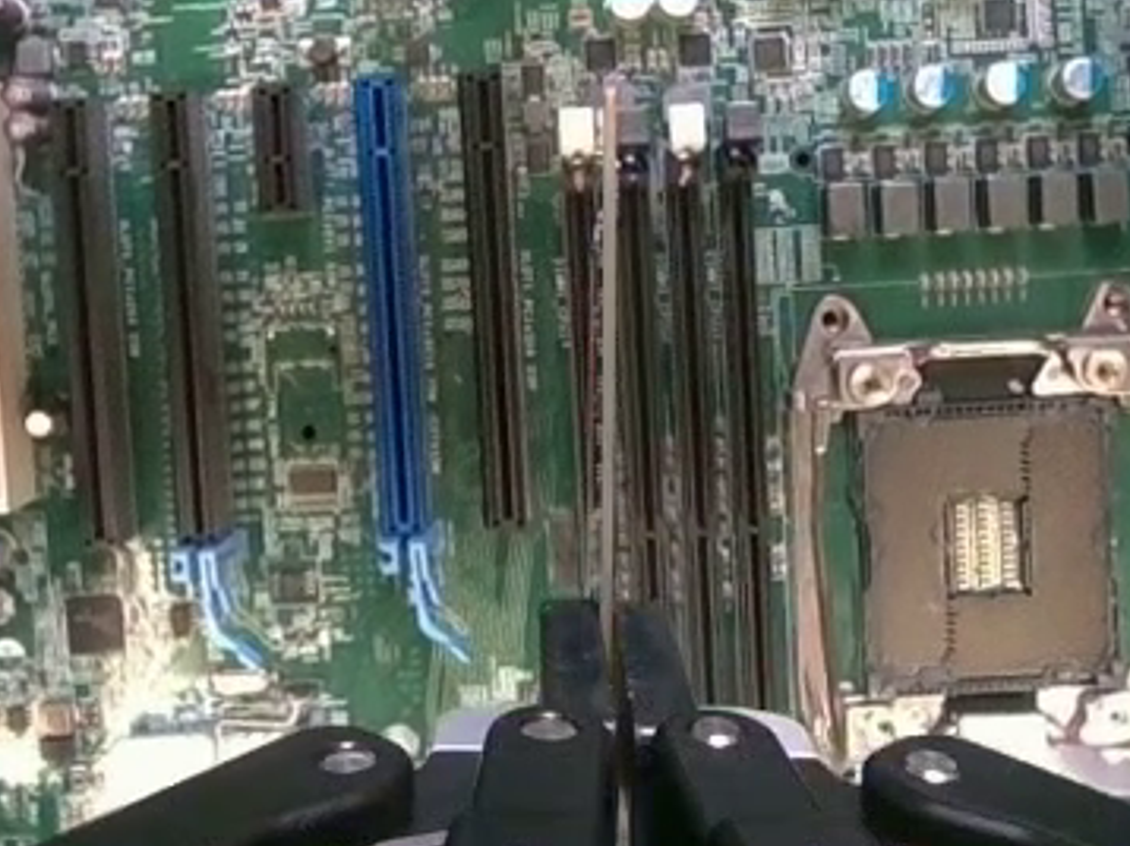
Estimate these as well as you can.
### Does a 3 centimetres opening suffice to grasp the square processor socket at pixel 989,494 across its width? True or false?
false

